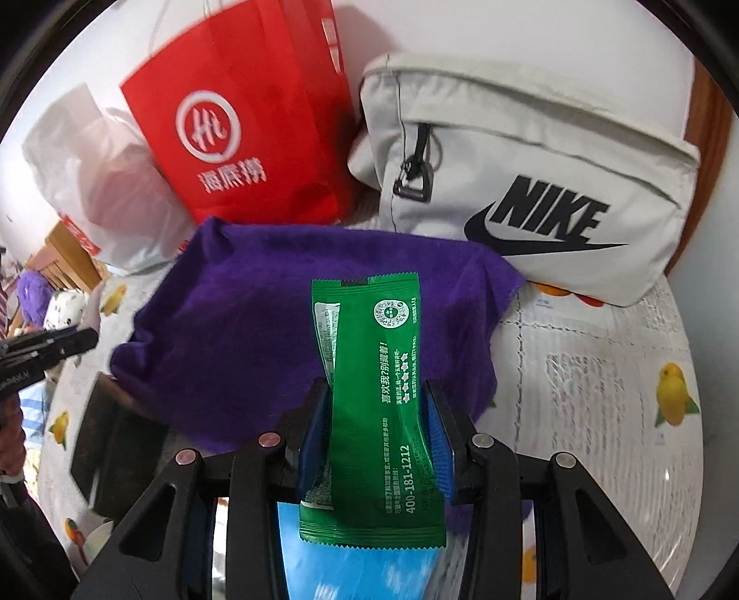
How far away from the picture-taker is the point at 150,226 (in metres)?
0.293

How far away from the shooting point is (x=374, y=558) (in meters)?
0.115

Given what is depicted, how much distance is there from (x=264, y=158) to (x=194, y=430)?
25.9 cm

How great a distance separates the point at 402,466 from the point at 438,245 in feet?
0.590

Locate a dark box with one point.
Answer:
(115, 452)

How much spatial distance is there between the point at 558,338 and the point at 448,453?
185 millimetres

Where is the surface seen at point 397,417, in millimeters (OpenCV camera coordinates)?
(8, 40, 104)

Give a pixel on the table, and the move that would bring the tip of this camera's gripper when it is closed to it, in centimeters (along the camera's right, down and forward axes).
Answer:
(601, 383), offset (18.2, 2.0, 4.3)

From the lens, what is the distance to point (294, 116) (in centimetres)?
20.0

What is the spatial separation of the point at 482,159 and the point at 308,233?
0.172 metres

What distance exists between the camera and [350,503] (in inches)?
3.36

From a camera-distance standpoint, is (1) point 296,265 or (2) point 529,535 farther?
(1) point 296,265

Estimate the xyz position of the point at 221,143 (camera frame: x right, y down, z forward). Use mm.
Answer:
(-157, -174, 221)

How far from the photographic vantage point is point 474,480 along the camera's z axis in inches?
2.49

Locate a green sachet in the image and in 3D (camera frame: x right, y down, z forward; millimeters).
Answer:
[376, 383], at (0, 28, 112)

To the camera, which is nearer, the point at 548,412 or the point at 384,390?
the point at 384,390

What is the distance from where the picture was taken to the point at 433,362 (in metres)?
0.194

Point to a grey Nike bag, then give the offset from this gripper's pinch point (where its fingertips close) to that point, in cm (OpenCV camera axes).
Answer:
[530,194], offset (11.2, -12.3, 4.3)

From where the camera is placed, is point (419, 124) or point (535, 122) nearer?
point (535, 122)

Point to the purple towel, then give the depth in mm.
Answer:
(295, 323), 241 mm

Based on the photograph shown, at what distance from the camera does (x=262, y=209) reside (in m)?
0.291

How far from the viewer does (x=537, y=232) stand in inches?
7.36
